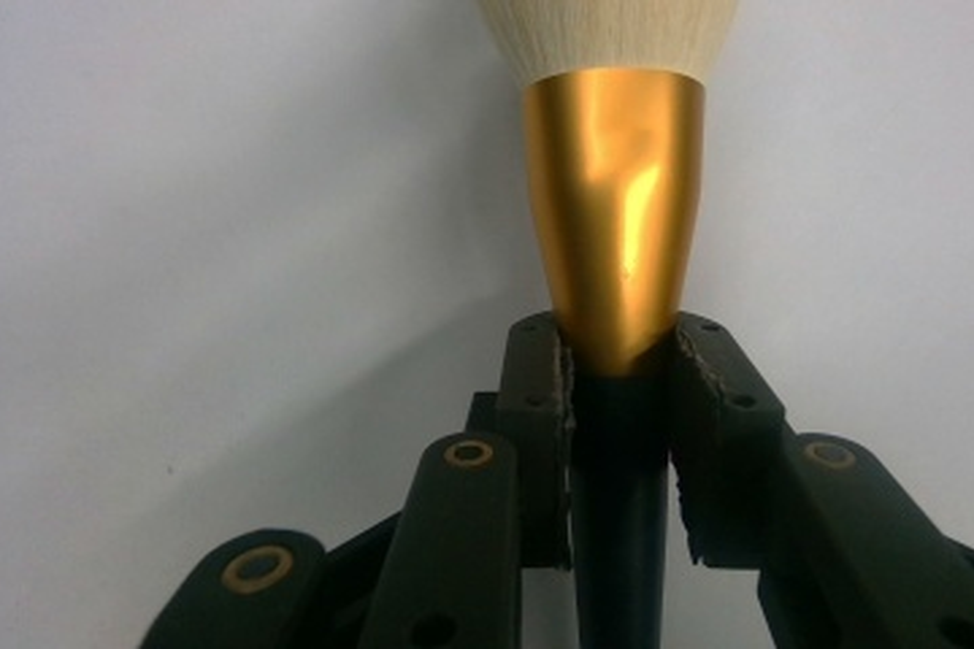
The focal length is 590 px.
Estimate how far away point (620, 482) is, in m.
0.088
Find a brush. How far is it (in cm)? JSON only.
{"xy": [607, 58], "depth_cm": 7.4}
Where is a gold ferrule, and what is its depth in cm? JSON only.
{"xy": [612, 117], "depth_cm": 7.5}
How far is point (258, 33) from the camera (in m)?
0.131
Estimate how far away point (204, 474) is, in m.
0.123
